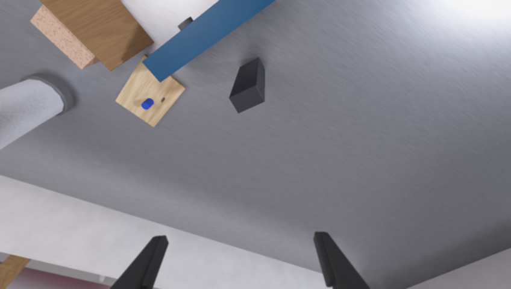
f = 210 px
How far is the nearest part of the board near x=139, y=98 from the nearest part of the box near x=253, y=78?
~120 mm.
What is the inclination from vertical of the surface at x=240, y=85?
~0°.
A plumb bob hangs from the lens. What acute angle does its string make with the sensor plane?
~54°.
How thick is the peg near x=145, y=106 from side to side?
~16 mm.
